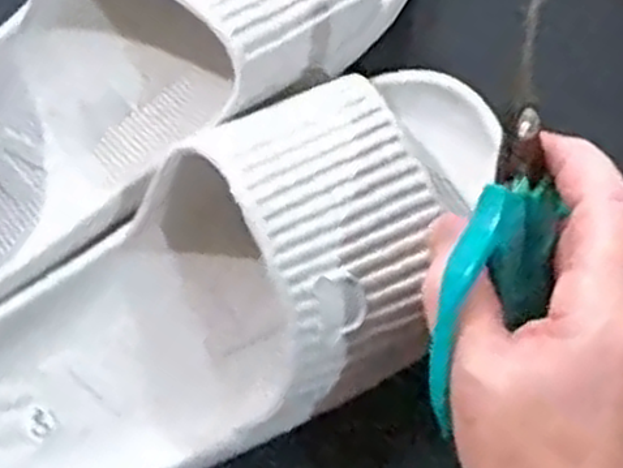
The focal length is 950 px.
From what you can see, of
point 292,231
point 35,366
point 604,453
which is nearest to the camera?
point 604,453

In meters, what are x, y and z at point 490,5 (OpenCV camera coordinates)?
(0.085, -0.109, 0.457)

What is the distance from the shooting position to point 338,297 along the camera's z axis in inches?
12.56

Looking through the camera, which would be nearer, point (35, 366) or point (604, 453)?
point (604, 453)

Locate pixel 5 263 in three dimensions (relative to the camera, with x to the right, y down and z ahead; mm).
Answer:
(-114, 11, 348)

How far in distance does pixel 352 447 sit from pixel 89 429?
99 millimetres

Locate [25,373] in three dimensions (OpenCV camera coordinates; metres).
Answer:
(-0.105, 0.051, 0.344)

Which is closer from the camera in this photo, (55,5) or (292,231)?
(292,231)

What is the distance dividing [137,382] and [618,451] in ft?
0.554

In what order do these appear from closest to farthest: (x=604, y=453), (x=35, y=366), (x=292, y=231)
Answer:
(x=604, y=453), (x=292, y=231), (x=35, y=366)

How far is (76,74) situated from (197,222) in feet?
0.257

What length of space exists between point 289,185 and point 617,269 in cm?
10.7

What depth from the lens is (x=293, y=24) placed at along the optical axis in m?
0.344

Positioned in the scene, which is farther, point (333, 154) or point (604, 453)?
point (333, 154)

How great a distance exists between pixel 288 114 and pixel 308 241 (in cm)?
5.3

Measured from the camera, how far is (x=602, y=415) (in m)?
0.273

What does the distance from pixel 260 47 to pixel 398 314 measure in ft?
0.347

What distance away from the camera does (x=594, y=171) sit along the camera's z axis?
0.292 m

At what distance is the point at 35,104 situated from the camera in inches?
14.36

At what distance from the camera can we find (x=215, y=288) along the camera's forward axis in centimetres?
35.4

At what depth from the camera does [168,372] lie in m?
0.349

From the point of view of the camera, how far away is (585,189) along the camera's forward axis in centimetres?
29.0

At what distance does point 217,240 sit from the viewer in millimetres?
356
